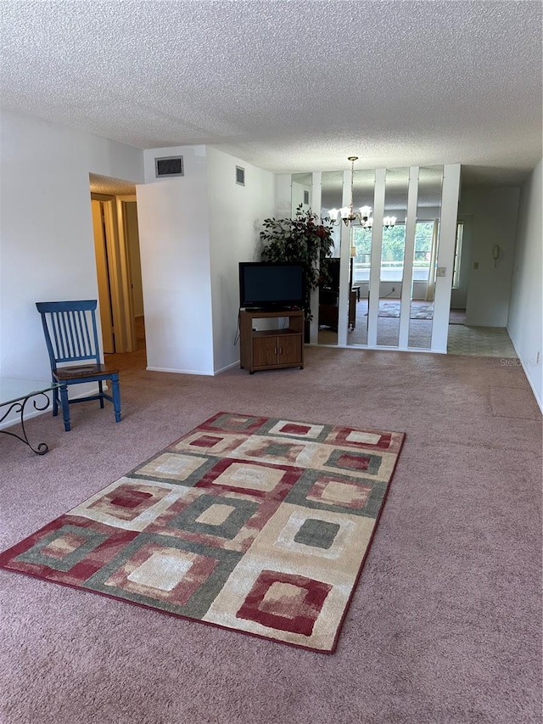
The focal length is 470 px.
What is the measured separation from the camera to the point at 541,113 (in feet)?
12.6

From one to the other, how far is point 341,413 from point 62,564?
2.58 m

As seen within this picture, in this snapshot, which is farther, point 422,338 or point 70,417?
point 422,338

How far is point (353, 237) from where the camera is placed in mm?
6891

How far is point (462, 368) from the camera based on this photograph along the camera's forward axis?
18.6ft

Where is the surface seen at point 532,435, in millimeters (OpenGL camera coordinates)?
(1966, -556, -3559)

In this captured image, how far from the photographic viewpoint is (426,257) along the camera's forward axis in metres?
6.54

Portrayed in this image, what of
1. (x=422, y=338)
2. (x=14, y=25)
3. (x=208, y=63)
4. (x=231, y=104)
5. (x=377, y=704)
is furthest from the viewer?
(x=422, y=338)

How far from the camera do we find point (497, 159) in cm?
573

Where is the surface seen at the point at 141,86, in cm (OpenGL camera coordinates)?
(-89, 188, -322)

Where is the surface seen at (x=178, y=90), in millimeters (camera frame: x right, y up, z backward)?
(-649, 1896, -3299)

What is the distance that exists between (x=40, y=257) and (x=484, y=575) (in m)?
4.01

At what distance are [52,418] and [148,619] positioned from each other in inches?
109

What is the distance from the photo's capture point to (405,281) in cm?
669

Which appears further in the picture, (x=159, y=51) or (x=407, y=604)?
(x=159, y=51)

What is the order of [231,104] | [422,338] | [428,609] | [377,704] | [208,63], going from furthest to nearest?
[422,338] > [231,104] > [208,63] > [428,609] > [377,704]

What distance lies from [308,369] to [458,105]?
312 centimetres

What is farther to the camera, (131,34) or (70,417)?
(70,417)

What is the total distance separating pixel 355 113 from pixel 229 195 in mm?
2124

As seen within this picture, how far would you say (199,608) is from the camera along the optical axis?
72.9 inches

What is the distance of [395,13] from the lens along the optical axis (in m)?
2.25

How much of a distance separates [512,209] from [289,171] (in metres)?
4.36

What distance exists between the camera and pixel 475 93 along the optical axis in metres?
3.37
